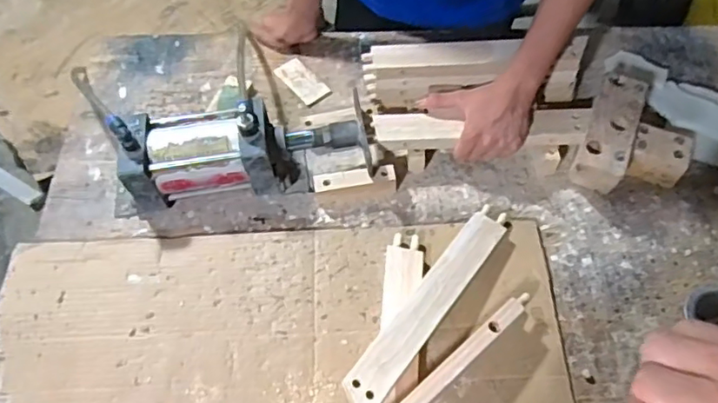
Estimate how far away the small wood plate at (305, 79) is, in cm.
89.5
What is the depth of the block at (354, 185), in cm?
77.9
